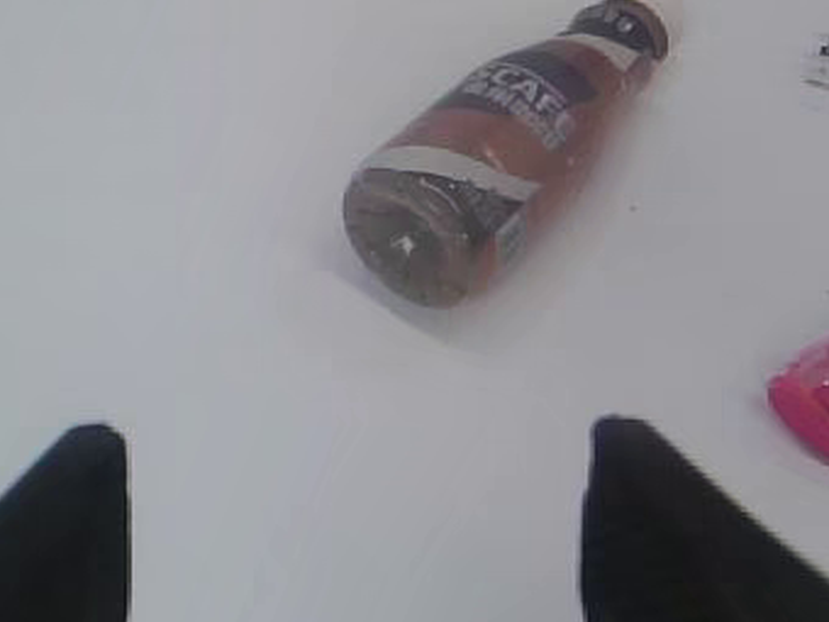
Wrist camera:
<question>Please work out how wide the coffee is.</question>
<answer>approx. 5.5cm</answer>
